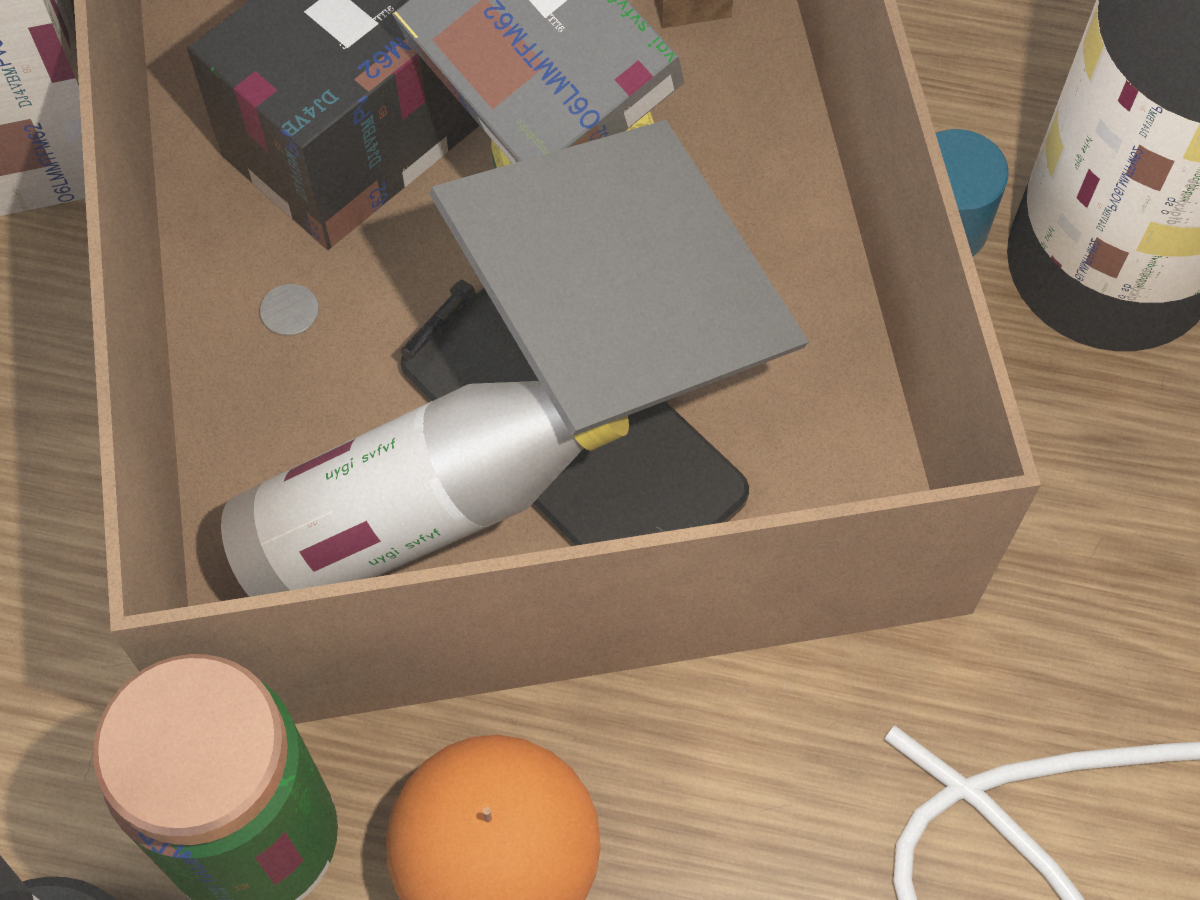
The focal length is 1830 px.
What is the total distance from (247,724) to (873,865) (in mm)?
240

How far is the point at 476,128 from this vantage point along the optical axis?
2.607 feet

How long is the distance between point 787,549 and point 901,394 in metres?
0.155

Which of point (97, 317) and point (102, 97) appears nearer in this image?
point (97, 317)

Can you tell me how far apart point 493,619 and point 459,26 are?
229 mm

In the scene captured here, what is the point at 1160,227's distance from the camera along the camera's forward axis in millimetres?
668

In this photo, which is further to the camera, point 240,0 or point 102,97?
point 240,0

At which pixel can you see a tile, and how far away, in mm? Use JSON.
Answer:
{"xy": [617, 273], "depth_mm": 645}

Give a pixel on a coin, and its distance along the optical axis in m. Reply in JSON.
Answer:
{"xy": [289, 310], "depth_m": 0.753}

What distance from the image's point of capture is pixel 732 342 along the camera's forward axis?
25.47 inches

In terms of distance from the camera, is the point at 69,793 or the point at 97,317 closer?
the point at 97,317

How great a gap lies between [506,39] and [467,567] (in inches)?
8.61

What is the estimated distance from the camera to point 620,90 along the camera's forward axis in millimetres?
677

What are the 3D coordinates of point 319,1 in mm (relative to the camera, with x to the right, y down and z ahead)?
(-112, -179, 729)

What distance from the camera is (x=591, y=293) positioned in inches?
25.07

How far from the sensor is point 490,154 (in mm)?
789

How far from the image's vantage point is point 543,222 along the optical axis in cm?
64.4

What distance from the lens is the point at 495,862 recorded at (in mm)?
595

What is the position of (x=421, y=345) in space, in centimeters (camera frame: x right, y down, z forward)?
(-7.1, -4.2, 72.8)
